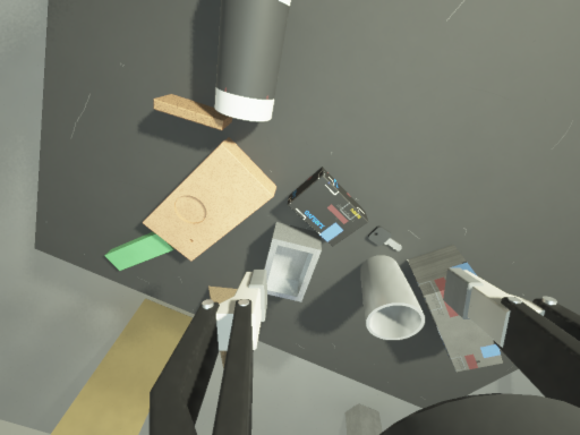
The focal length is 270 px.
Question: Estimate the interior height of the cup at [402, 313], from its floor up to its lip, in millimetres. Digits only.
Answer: 66

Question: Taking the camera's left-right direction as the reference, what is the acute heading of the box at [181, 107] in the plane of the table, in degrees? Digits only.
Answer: 16

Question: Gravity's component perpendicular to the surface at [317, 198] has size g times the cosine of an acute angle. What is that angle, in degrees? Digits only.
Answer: 0

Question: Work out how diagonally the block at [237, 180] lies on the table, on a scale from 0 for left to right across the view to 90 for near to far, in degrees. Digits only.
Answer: 42

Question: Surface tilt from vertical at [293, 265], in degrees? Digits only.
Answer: 90

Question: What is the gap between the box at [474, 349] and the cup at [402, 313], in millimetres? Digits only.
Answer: 7

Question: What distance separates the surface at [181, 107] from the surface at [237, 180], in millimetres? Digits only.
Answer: 73

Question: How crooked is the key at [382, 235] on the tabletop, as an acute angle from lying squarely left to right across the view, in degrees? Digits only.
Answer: 34

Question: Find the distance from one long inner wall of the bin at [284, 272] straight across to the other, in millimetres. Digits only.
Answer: 37

